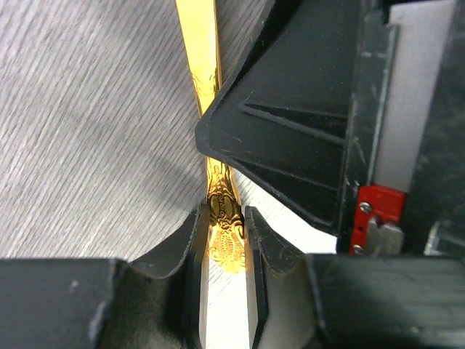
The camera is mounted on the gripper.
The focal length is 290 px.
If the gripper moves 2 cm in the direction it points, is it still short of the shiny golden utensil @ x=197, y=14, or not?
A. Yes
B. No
A
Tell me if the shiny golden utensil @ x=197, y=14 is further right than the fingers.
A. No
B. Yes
A
